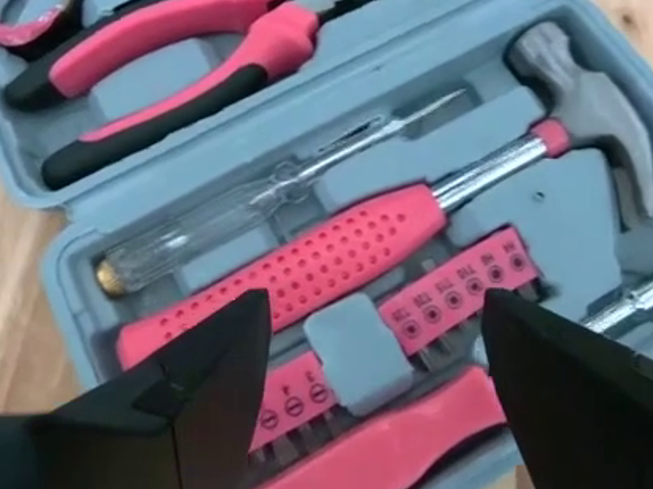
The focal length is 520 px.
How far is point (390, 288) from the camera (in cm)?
15.9
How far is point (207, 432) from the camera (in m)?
0.067
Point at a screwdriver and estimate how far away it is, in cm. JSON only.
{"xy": [142, 259], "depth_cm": 16.1}
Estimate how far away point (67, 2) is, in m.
0.187
